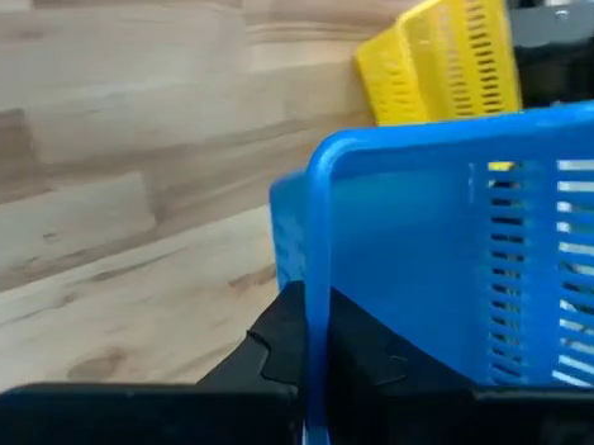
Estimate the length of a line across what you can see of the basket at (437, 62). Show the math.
Real size ≈ 12.5 cm
Edges: (360, 70), (512, 50)
Size in pixels = √((512 − 360)² + (70 − 50)²) = 153 px
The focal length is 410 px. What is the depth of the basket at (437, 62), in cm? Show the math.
Depth = focal length × real size ÷ size in pixels = 410 × 12.5 ÷ 153 = 33.5 cm
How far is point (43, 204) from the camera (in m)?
0.218
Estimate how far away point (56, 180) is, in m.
0.220
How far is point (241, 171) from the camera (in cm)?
27.9
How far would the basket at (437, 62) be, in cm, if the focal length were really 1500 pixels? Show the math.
Depth = focal length × real size ÷ size in pixels = 1500 × 12.5 ÷ 153 = 122.5 cm
